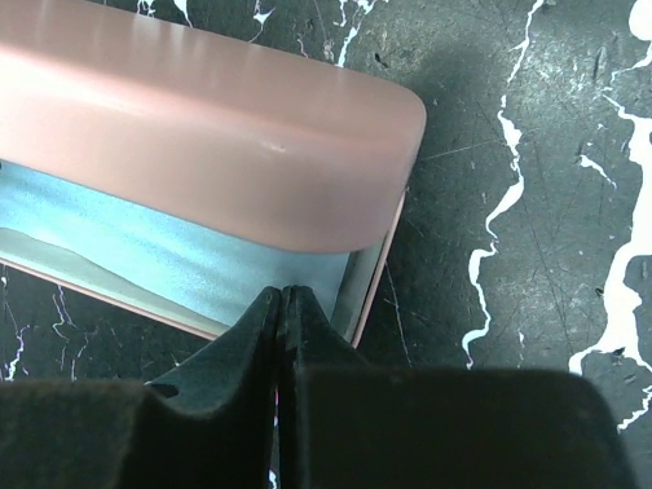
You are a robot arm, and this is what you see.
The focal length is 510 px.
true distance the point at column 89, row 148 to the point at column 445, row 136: 8.8cm.
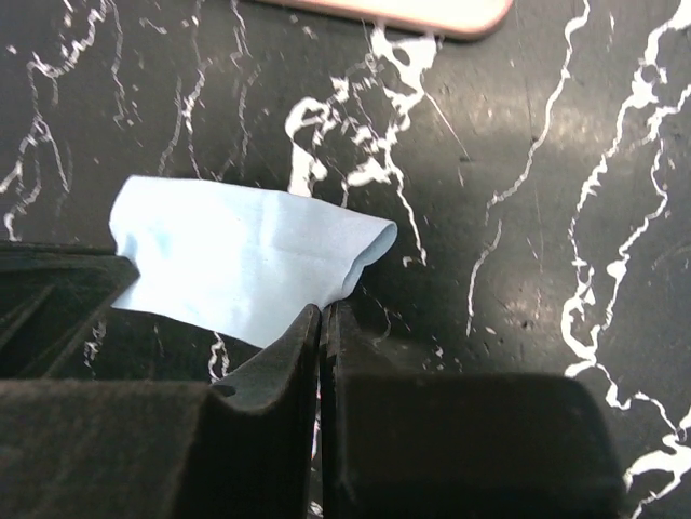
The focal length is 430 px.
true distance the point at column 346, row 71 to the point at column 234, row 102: 5.4cm.
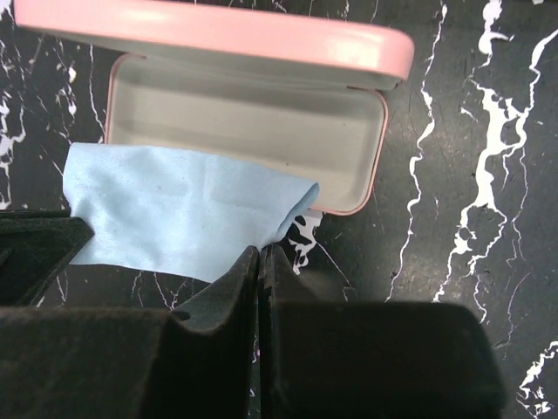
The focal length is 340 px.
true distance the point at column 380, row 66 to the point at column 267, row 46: 3.9cm.
